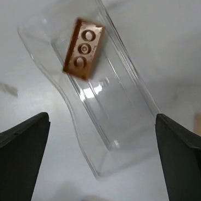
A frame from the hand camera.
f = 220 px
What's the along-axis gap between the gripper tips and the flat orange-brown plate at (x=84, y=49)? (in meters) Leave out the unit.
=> 0.107
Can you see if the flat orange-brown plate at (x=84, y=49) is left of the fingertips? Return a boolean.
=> True
